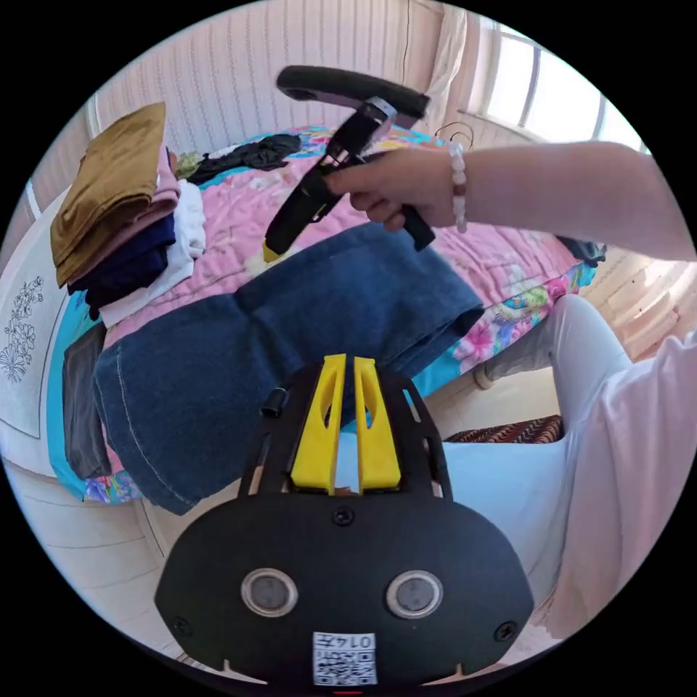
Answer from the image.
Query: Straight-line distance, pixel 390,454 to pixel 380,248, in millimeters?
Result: 285 millimeters
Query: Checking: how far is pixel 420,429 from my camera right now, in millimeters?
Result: 77 millimeters
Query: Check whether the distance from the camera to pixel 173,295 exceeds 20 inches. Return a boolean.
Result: False
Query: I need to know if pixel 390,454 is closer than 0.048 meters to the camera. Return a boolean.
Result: False
